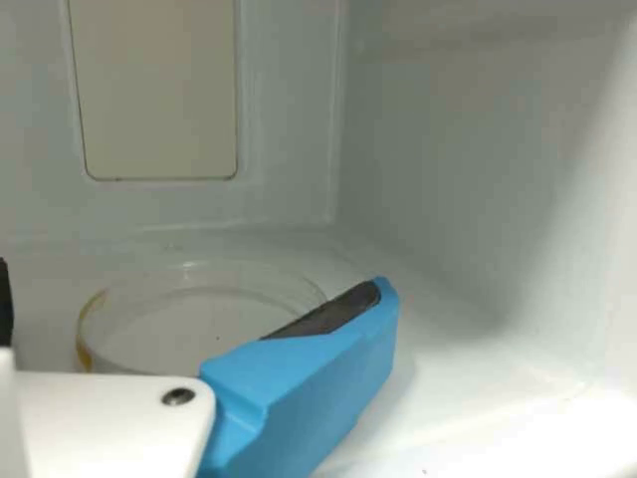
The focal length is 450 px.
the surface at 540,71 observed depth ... 7 inches
